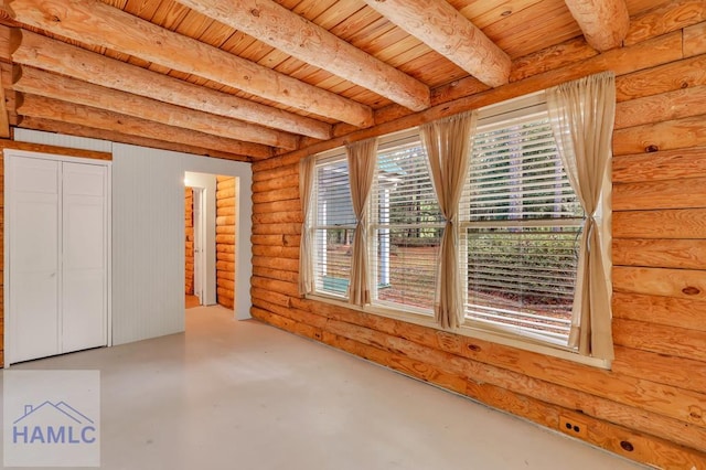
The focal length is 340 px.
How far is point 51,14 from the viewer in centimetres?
182

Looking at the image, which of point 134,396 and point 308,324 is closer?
point 134,396

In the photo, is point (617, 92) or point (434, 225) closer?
point (617, 92)

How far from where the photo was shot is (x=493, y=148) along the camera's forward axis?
2.65 m

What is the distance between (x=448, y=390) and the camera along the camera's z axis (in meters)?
2.89

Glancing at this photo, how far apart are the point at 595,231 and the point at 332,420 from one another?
220cm

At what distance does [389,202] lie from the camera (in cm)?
345

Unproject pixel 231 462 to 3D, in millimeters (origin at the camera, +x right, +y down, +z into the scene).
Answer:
(-727, 1359, 2006)

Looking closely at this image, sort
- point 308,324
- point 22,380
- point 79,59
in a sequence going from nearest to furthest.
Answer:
point 79,59, point 22,380, point 308,324

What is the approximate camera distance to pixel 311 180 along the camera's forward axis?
168 inches

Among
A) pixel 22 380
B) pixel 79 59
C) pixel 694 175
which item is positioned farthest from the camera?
pixel 22 380

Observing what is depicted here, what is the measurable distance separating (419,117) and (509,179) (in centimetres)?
105

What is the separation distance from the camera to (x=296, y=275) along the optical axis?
457 centimetres

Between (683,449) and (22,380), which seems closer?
(683,449)

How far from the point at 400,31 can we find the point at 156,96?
2.10 metres

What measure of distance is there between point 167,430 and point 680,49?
3.96 metres

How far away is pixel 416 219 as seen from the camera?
3.19 meters

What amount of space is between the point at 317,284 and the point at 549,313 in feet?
8.83

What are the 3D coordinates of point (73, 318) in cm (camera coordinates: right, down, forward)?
(-319, 95, 384)

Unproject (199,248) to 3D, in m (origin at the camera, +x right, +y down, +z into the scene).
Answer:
(-3.11, 0.28, 6.79)

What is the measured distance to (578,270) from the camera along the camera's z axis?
7.09 feet

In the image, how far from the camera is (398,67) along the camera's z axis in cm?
272

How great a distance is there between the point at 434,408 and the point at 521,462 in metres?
0.72
